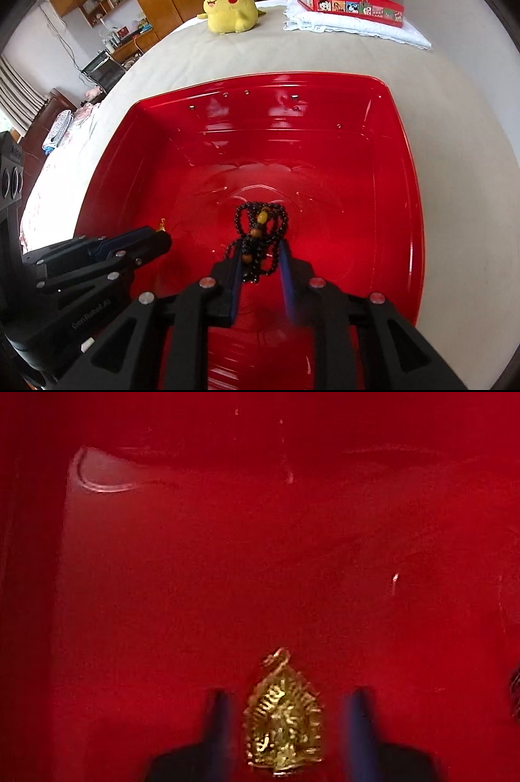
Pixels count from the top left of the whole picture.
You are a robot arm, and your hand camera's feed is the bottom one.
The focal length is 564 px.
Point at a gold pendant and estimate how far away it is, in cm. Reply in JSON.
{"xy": [285, 725], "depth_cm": 14.1}
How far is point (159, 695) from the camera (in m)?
0.139
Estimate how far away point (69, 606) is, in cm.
14.2
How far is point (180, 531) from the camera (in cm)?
15.7
